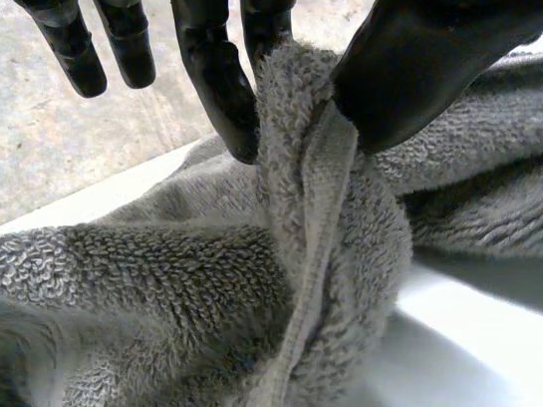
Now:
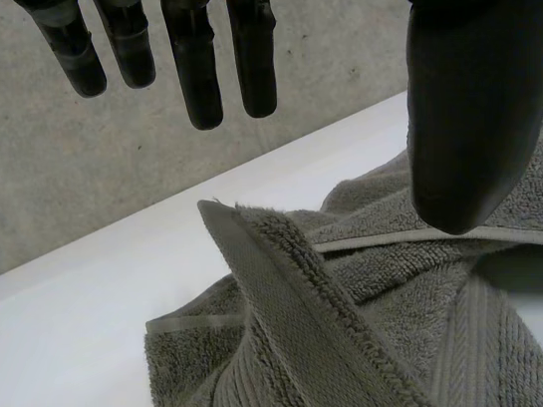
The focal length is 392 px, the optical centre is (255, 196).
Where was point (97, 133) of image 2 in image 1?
out of view
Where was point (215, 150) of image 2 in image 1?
[110, 148]
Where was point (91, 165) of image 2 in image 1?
out of view
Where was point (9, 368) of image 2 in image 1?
out of view
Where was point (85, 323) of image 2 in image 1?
out of view
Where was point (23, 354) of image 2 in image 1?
out of view
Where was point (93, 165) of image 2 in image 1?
out of view
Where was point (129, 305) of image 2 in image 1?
out of view
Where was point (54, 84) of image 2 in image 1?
out of view
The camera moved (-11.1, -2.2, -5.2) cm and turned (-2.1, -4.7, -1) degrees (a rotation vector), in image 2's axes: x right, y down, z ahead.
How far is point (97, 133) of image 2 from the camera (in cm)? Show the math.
In image 1: out of view, so can't triangulate
Estimated depth ≈ 63.6 cm
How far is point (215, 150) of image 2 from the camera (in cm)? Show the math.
In image 1: (110, 148)
Lens distortion: small
Without the rotation = (110, 148) rotated by (2.1, 4.7, 1) degrees = (146, 133)
Disparity in x = 146 - 215 = -69 px
Pixels from centre = 146 - 255 = -109 px
Depth = (focal length · move right - pixels from centre · move ahead) / disparity = (392 · (-11.1) - (-109) · (-5.2)) / (-69) = (-4351.2 - 566.8) / (-69) = -4918 / (-69) = 71.3 cm
